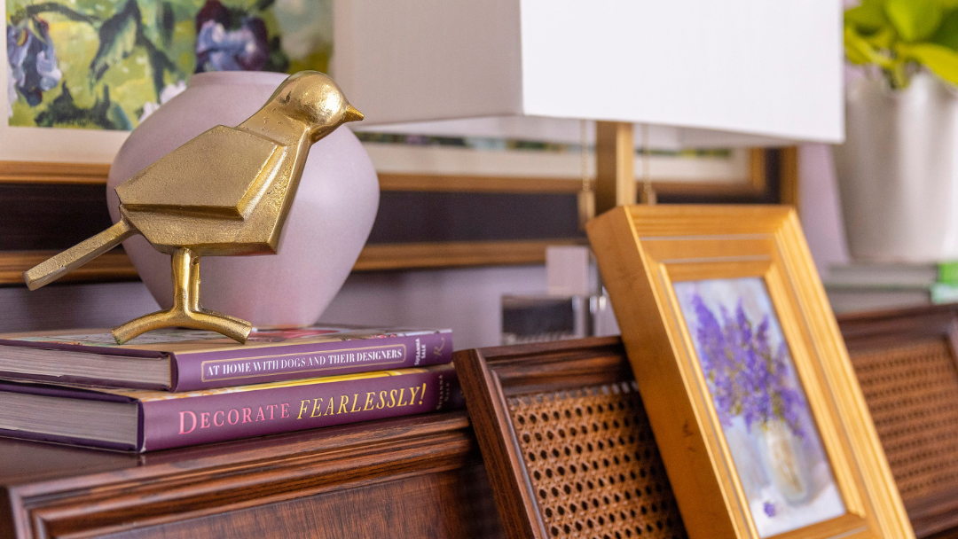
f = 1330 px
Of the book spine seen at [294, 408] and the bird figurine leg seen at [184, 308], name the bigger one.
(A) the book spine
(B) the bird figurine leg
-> (A)
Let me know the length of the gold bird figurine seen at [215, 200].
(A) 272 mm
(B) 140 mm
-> (A)
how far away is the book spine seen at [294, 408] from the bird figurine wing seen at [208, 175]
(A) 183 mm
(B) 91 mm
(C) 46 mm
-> (A)
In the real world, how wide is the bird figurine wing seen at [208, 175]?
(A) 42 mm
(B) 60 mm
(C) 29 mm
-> (B)
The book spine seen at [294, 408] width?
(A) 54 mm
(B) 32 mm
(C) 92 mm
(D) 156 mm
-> (B)
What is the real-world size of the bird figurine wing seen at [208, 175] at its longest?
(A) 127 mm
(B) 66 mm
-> (A)
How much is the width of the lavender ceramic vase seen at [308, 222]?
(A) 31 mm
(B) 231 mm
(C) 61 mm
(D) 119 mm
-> (B)
